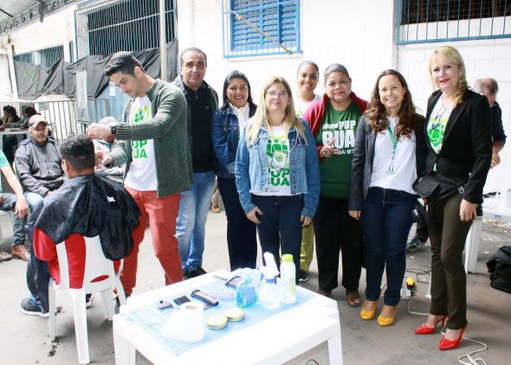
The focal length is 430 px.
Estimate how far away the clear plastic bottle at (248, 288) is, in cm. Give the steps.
Opposite edges: (249, 268), (245, 307)
Real size ≈ 14.7 cm
Apparent size = √((249 − 245)² + (307 − 268)²) = 39 px
Distance = focal length × real size / apparent size = 430 × 14.7 / 39 = 162.1 cm
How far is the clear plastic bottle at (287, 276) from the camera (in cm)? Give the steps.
Opposite edges: (287, 254), (288, 304)
Real size ≈ 19.0 cm
Apparent size = √((288 − 287)² + (304 − 254)²) = 50 px
Distance = focal length × real size / apparent size = 430 × 19.0 / 50 = 163.4 cm
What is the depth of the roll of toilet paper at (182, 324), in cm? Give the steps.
Opposite edges: (160, 329), (205, 329)
Real size ≈ 14.2 cm
Apparent size = 205 − 160 = 45 px
Distance = focal length × real size / apparent size = 430 × 14.2 / 45 = 135.7 cm
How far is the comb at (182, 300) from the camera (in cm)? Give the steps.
Opposite edges: (174, 303), (188, 297)
Real size ≈ 5.7 cm
Apparent size = √((188 − 174)² + (303 − 297)²) = 15 px
Distance = focal length × real size / apparent size = 430 × 5.7 / 15 = 163.4 cm
